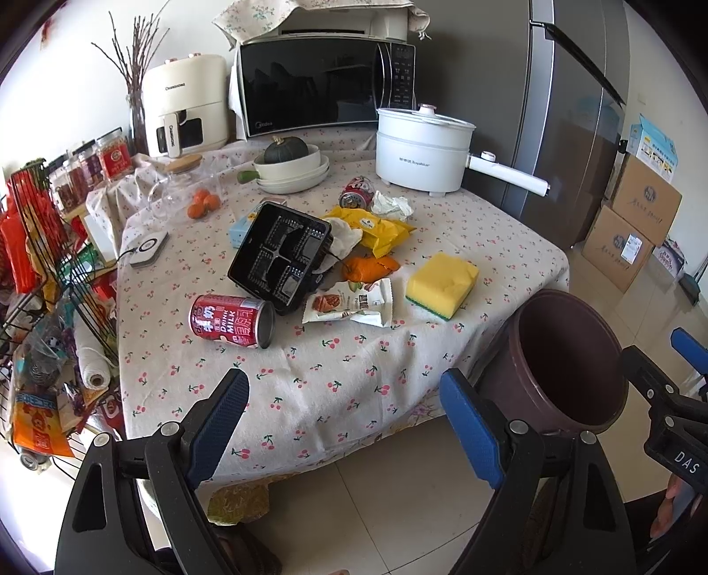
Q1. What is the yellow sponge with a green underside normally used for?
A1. Scrubbing and washing dishes

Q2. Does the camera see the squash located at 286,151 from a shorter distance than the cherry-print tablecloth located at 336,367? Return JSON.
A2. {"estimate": false}

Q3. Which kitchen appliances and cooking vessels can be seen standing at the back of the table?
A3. A white air fryer, a black-fronted microwave oven and a white lidded pot with a long handle can be seen.

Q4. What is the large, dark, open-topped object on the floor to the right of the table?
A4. It is a dark brown plastic bin.

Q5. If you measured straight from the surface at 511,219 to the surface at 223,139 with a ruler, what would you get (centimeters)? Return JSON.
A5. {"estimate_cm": 73.8}

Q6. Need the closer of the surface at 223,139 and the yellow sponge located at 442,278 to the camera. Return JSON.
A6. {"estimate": "yellow sponge located at 442,278"}

